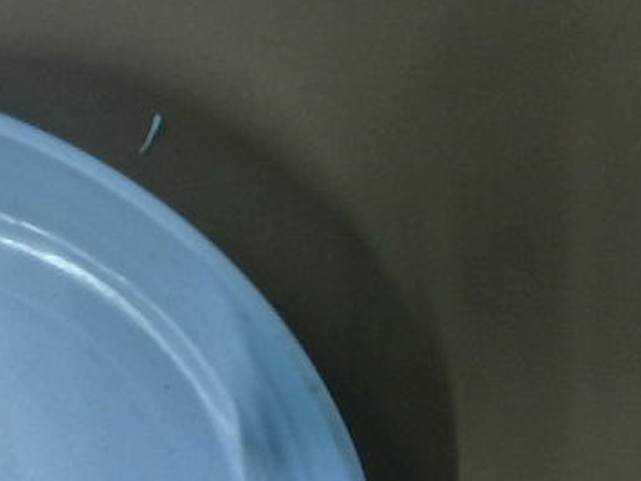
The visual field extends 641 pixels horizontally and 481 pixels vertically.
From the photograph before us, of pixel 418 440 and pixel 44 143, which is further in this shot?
pixel 418 440

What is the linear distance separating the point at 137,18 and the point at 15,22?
2.3cm

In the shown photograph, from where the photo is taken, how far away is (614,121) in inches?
6.20

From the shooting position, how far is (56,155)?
151mm

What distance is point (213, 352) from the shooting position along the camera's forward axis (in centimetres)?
16.3

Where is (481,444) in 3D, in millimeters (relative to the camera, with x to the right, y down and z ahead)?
(33, 42, 172)

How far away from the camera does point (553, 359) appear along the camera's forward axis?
0.168m

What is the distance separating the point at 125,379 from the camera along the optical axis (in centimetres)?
16.8

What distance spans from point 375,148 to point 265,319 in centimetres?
3.8

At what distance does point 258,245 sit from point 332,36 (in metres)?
0.042

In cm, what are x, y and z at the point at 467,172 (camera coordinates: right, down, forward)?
(2.8, -1.3, 16.0)

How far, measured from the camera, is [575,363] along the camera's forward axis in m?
0.168

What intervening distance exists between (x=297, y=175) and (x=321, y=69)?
2.0 cm

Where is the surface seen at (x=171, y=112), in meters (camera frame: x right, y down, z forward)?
(-0.028, -0.024, 0.159)

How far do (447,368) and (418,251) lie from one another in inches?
0.99

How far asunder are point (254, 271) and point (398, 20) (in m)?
0.054

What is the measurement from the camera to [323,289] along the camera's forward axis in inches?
6.52

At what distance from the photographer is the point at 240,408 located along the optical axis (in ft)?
0.546

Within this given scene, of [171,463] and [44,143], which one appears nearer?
[44,143]

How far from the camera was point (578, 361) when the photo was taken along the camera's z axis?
16.8 centimetres
